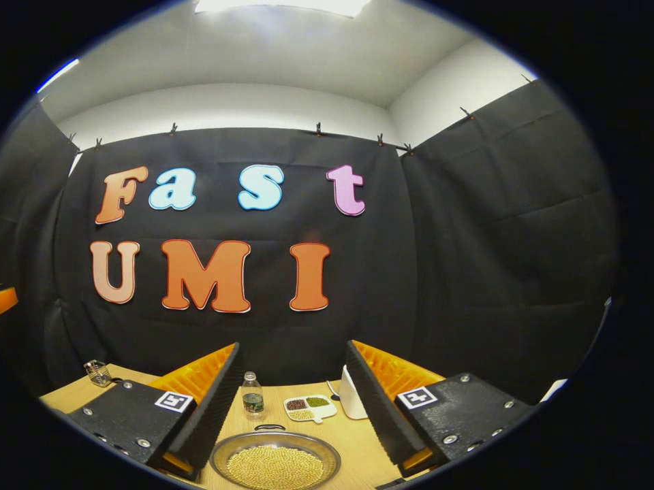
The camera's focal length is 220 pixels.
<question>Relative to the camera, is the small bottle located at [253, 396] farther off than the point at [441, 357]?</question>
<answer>No</answer>
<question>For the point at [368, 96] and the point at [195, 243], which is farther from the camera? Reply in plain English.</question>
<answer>The point at [368, 96] lies farther out.</answer>
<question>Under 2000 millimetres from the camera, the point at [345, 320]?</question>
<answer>Yes</answer>
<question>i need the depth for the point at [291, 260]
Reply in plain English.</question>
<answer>The camera is 841 millimetres from the point at [291, 260].</answer>
